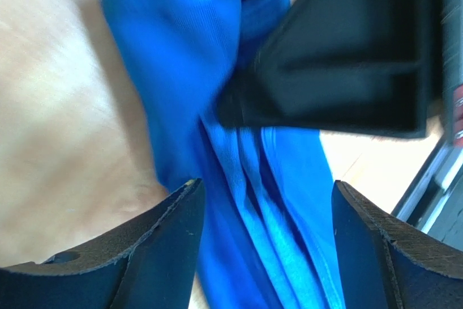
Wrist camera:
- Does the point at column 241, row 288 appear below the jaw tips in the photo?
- Yes.
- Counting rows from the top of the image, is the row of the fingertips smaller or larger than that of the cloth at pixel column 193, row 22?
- Larger.
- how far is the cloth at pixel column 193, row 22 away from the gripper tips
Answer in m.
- Roughly 0.07 m.
